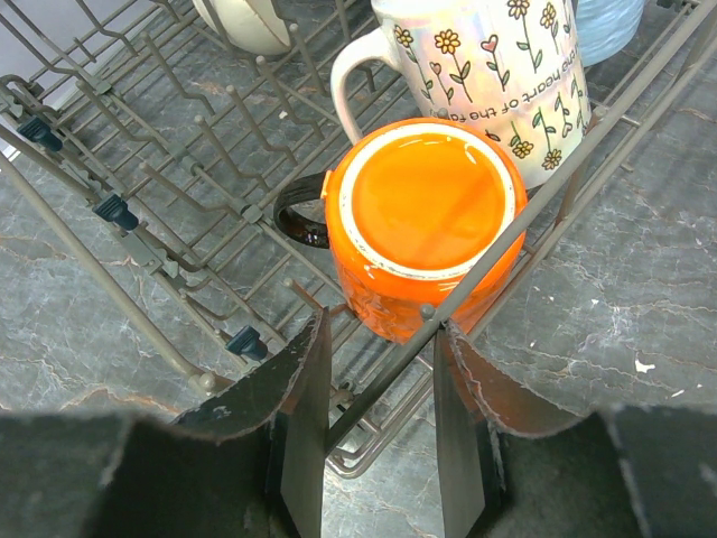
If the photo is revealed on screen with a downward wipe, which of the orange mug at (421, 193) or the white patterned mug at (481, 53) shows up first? the white patterned mug
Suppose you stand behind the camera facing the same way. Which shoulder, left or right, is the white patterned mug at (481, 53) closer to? right
